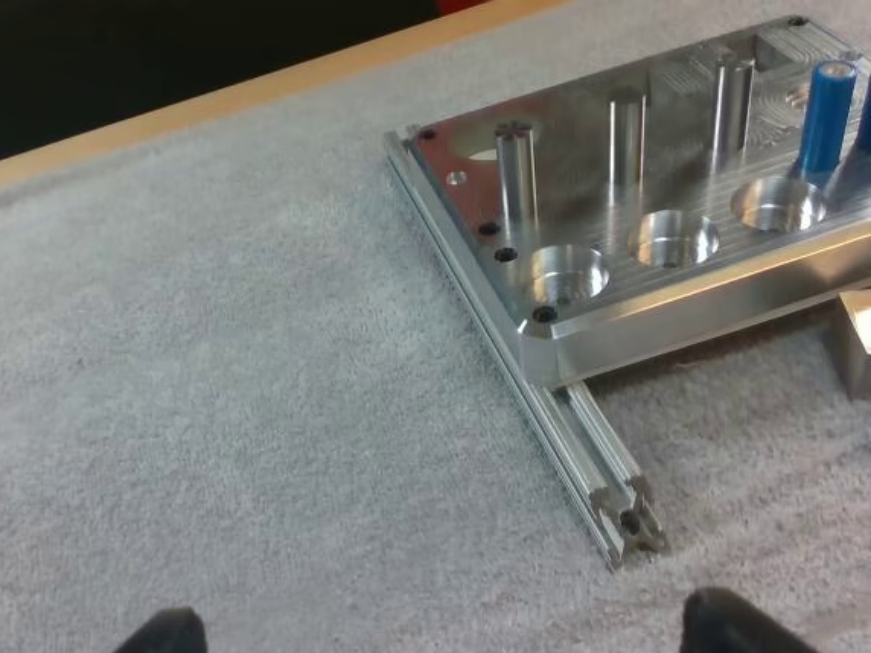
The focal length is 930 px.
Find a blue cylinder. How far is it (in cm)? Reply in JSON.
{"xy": [832, 79], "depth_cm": 40.3}
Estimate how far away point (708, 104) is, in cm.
48.6
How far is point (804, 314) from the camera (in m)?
0.448
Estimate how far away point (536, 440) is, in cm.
42.1
